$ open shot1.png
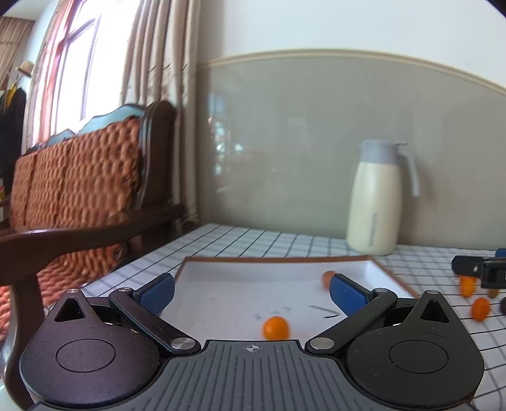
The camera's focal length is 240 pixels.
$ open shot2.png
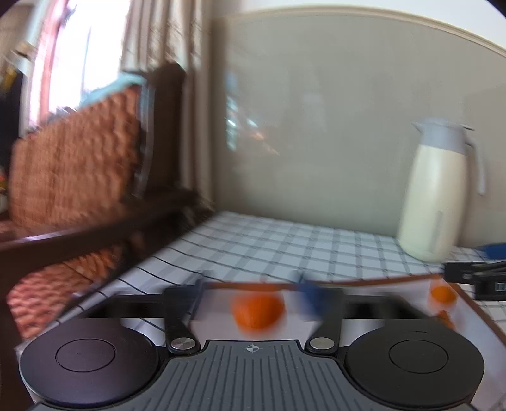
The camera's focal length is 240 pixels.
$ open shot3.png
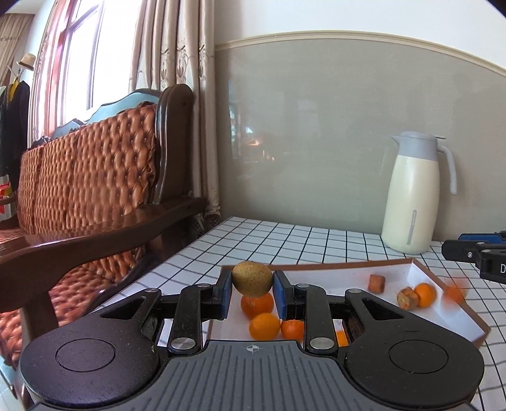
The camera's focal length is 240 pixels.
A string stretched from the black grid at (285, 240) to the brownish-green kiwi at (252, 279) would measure 40.8 centimeters.
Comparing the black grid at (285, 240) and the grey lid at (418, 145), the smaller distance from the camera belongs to the grey lid.
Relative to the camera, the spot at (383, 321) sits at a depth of 6.6 centimeters.
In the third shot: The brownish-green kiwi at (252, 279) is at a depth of 13.9 centimeters.
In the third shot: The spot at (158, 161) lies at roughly 57.5 centimeters from the camera.
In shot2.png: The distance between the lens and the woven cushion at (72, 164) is 55.3 centimeters.
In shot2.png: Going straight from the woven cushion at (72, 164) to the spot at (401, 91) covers 90.2 centimeters.
